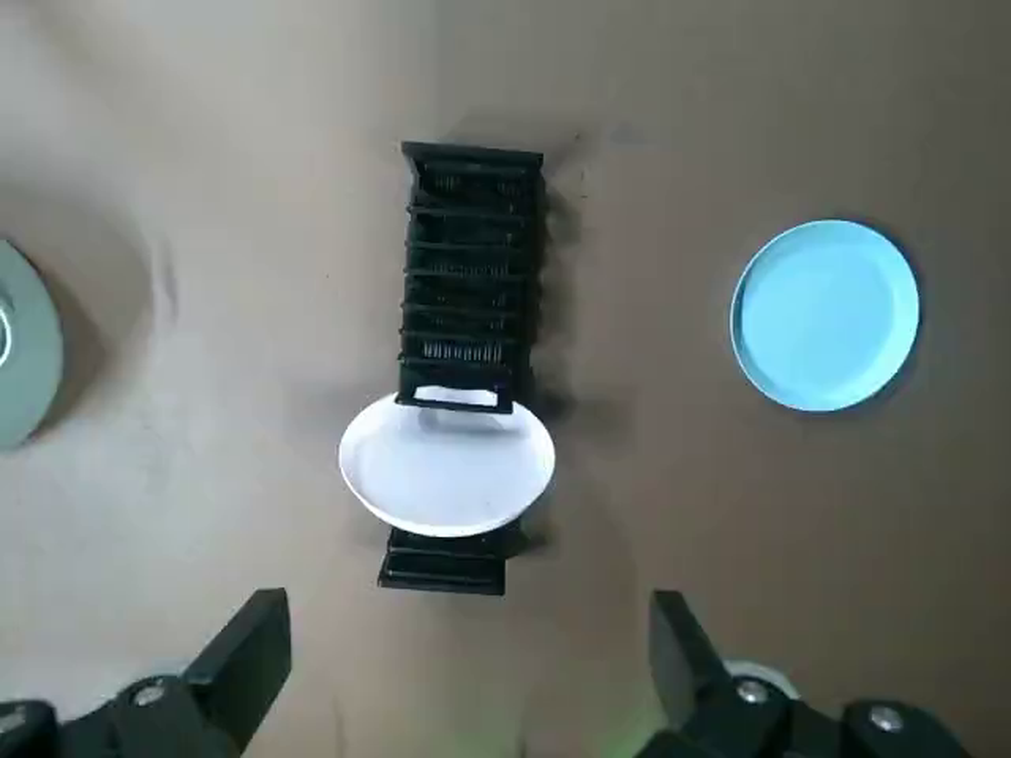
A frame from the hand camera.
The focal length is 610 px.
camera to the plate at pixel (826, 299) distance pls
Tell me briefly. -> About 599 millimetres.
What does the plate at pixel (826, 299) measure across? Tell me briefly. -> Maybe 182 millimetres.
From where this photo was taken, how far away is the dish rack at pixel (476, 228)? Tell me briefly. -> 565 millimetres or so.
